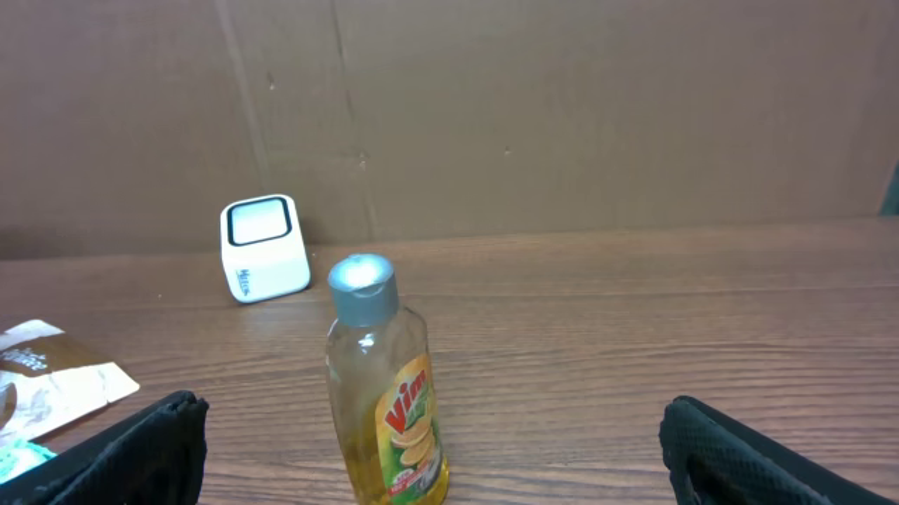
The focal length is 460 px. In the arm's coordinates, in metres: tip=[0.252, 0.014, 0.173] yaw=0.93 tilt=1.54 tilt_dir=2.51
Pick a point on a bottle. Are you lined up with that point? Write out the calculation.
Bottle: pixel (375, 357)
Spot straight below the gripper: below the image
Error right in the image ≈ -0.042 m
Error up in the image ≈ 0.106 m
Image right, in the arm's axes = (cos(yaw), sin(yaw)) = (cos(0.93), sin(0.93)) = (0.598, 0.802)
Image up, in the arm's axes = (-sin(yaw), cos(yaw)) = (-0.802, 0.598)
Move = error right × image right + error up × image up = -0.042 × (0.598, 0.802) + 0.106 × (-0.802, 0.598) = (-0.110, 0.030) m
New position = tip + move = (0.252, 0.014) + (-0.110, 0.030) = (0.142, 0.044) m
Length of the move = √((-0.110)² + 0.030²) = 0.114 m
Lined up (within 0.02 m)? 0.114 ≥ 0.02, so no
